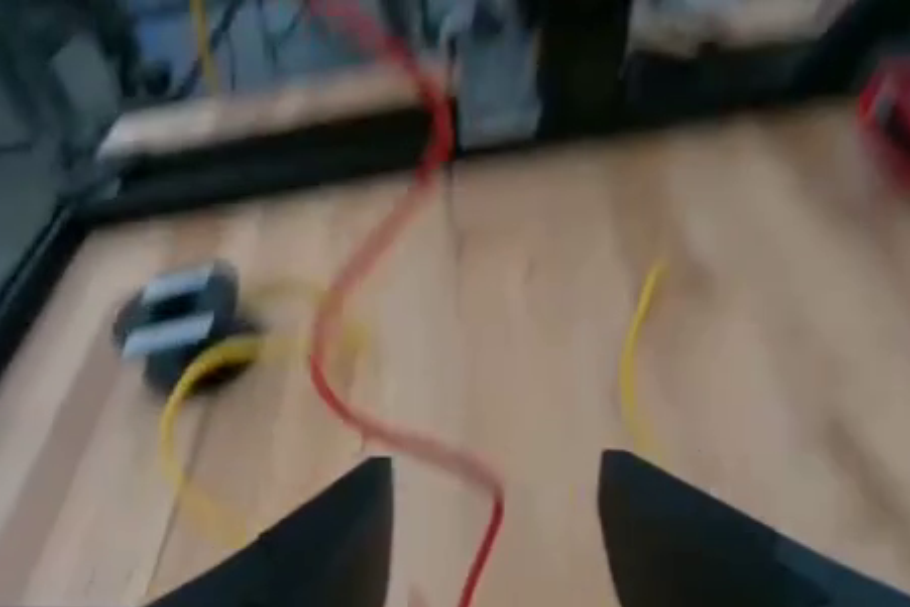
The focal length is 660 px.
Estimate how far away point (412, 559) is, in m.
0.250
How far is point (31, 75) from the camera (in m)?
2.005
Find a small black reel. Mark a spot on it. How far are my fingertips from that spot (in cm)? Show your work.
Where the fingertips would meet: pixel (505, 483), depth ≈ 11.0 cm
Small black reel: pixel (182, 313), depth ≈ 33.4 cm
Forward = object depth - fingertip depth = 33.4 - 11.0 = 22.4 cm
Right of the fingertips ≈ -14.4 cm
Down from the fingertips ≈ -4.8 cm
Distance = sqrt(forward^2 + right^2 + down^2) = sqrt(22.4^2 + (-14.4)^2 + (-4.8)^2) = 27.1 cm
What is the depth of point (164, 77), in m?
2.513
